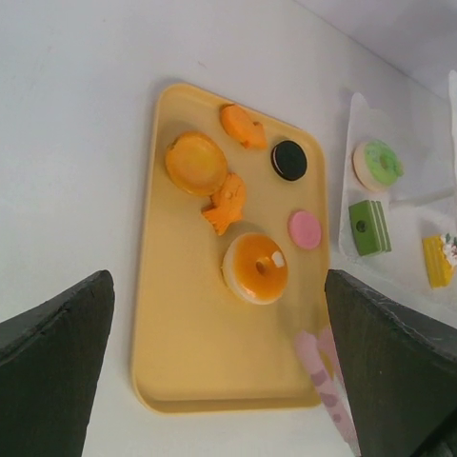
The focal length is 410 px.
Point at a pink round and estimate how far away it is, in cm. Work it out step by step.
Pixel: (304, 224)
Opposite edges: (305, 210), (305, 248)
Size in the image = 248 - 210 = 38 px
True size ≈ 4.4 cm
Depth = focal length · true size / size in the image = 410 · 4.4 / 38 = 47.5 cm
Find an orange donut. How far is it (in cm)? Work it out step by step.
Pixel: (253, 264)
Opposite edges: (225, 253), (286, 283)
Size in the image = √((286 - 225)² + (283 - 253)²) = 68 px
True size ≈ 6.7 cm
Depth = focal length · true size / size in the image = 410 · 6.7 / 68 = 40.4 cm
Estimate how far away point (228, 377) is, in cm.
37.3
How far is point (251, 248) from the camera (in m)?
0.389
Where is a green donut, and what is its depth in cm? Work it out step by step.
Pixel: (386, 167)
Opposite edges: (368, 142), (395, 181)
Size in the image = √((395 - 368)² + (181 - 142)²) = 47 px
True size ≈ 6.3 cm
Depth = focal length · true size / size in the image = 410 · 6.3 / 47 = 55.0 cm
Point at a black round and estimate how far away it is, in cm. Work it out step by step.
Pixel: (290, 164)
Opposite edges: (278, 144), (300, 177)
Size in the image = √((300 - 278)² + (177 - 144)²) = 40 px
True size ≈ 4.6 cm
Depth = focal length · true size / size in the image = 410 · 4.6 / 40 = 47.1 cm
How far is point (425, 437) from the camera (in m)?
0.078
